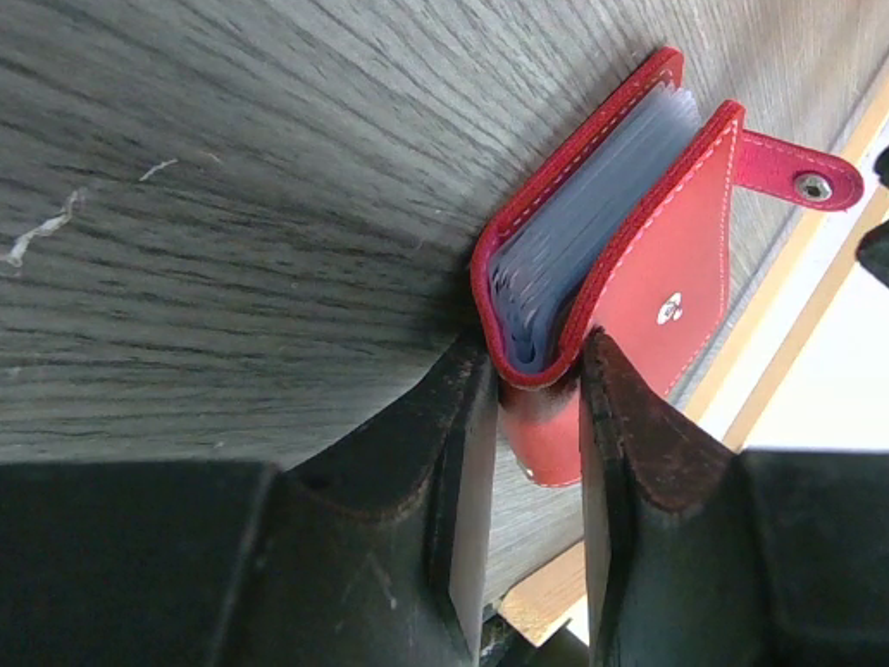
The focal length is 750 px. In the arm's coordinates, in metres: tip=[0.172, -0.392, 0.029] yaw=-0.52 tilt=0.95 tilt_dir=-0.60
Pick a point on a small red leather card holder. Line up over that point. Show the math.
Small red leather card holder: at (658, 271)
Where the gripper would land: (482, 316)
Gap right in the image: about 0.025 m
Gap up in the image: about 0.009 m
Image right, in the arm's axes = (cos(yaw), sin(yaw)) = (cos(-0.52), sin(-0.52)) = (0.868, -0.497)
Image up, in the arm's axes = (-sin(yaw), cos(yaw)) = (0.497, 0.868)
Move = gap right * image right + gap up * image up = 0.025 * (0.868, -0.497) + 0.009 * (0.497, 0.868) = (0.026, -0.005) m
Target = tip + move = (0.172, -0.392) + (0.026, -0.005) = (0.198, -0.397) m
Length of the move = sqrt(0.026^2 + (-0.005)^2) = 0.026 m
Lined up to begin with (within 0.02 m)? 0.026 >= 0.02, so no
